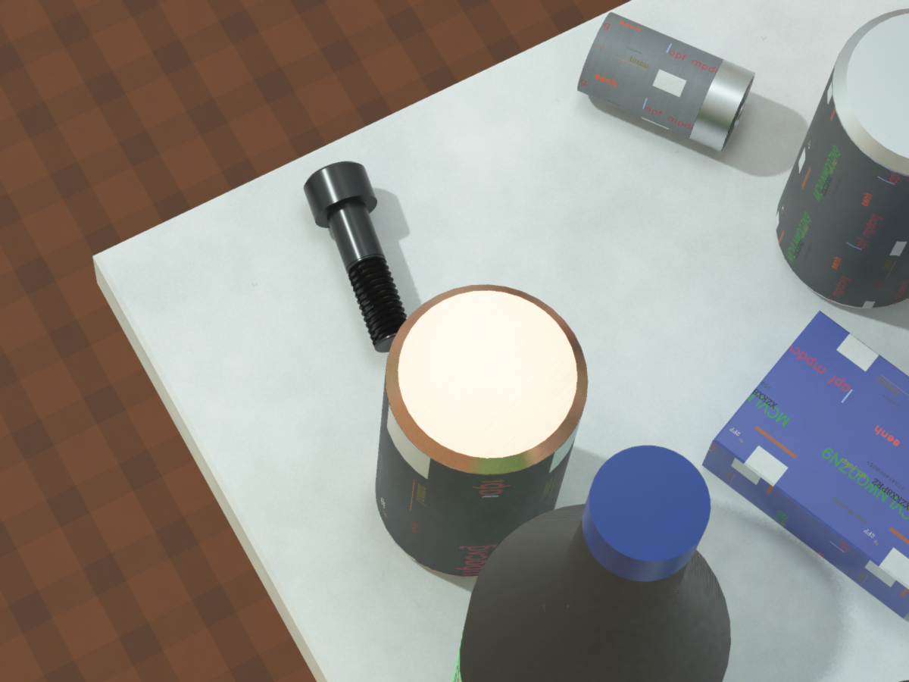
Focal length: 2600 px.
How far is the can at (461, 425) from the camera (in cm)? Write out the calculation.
Physical size: about 6.5 cm
Edge pixels: (382, 403), (569, 457)
Size in the image = sqrt((569 - 382)^2 + (457 - 403)^2) = 195 px
Distance = focal length * physical size / size in the image = 2600 * 6.5 / 195 = 86.7 cm
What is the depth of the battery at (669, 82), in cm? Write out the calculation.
Physical size: about 6.3 cm
Edge pixels: (590, 49), (742, 113)
Size in the image = sqrt((742 - 590)^2 + (113 - 49)^2) = 165 px
Distance = focal length * physical size / size in the image = 2600 * 6.3 / 165 = 99.3 cm
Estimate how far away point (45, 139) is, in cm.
188.1
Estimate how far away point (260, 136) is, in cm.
189.1
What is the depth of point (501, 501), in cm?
85.8
